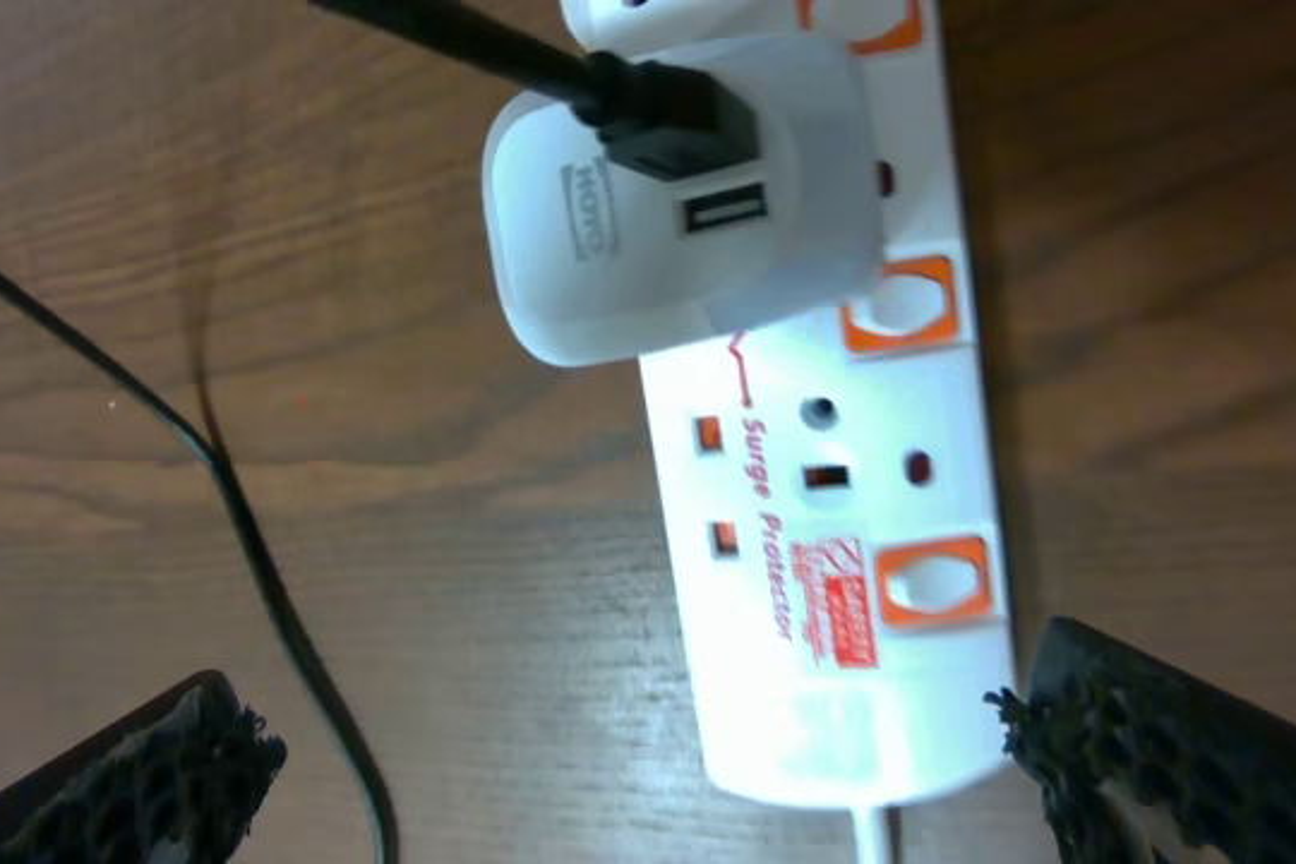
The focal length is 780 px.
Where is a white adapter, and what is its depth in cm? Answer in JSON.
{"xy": [644, 265], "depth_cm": 12.7}
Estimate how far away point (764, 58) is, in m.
0.120
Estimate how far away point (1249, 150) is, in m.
0.143
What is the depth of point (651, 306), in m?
0.129
